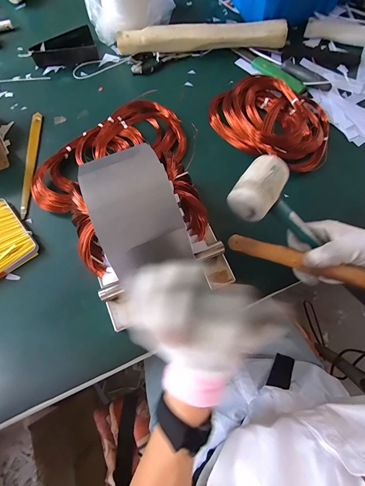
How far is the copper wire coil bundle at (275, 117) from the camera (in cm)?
44.9
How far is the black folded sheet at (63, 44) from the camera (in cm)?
51.3
